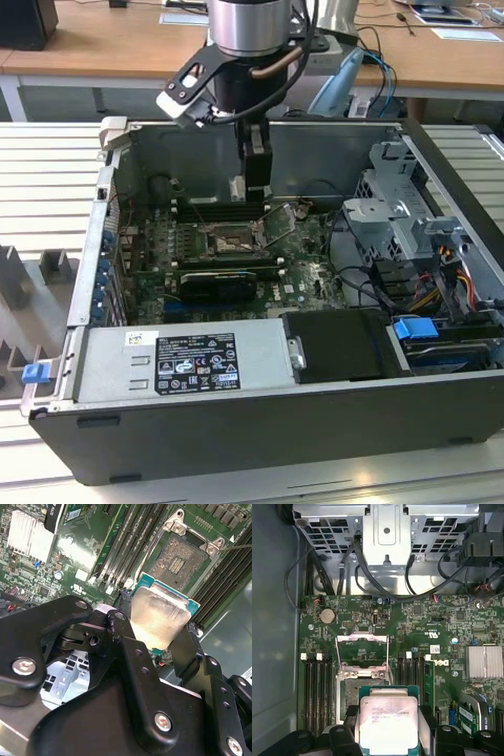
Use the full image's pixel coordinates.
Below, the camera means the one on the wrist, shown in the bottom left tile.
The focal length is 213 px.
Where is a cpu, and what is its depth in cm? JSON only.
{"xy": [159, 615], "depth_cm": 14.4}
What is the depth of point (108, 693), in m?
0.07
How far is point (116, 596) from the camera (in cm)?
27.8
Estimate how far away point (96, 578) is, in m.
0.26
